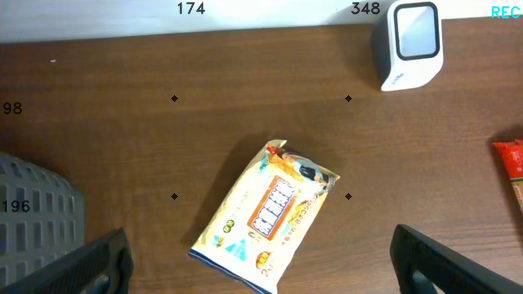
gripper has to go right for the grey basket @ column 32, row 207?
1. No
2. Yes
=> 1. No
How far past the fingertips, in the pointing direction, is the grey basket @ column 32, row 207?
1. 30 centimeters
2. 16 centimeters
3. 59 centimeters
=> 2. 16 centimeters
